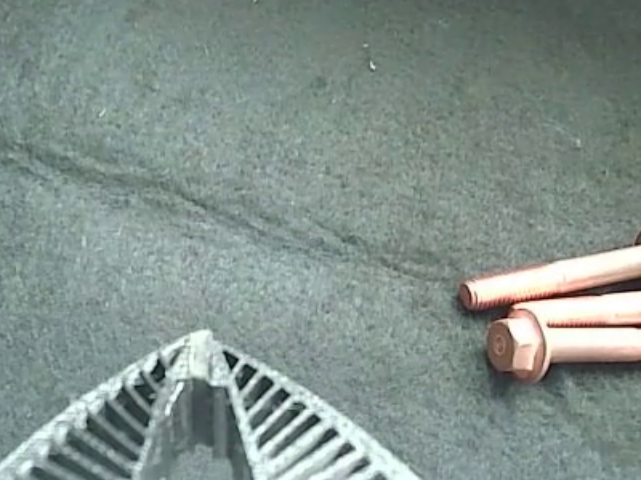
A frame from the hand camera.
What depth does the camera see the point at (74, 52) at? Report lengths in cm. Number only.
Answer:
21.0
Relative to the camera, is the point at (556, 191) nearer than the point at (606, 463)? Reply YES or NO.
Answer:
NO
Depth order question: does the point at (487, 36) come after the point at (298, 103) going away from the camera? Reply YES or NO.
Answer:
YES
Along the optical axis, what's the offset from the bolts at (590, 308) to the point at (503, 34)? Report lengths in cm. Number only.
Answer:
5.4
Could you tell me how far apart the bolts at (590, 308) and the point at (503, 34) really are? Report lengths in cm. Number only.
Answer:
10.7
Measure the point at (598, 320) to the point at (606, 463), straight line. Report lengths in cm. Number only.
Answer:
3.8
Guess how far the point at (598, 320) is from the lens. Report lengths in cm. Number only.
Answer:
21.0
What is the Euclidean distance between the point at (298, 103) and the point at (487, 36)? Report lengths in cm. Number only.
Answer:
8.1
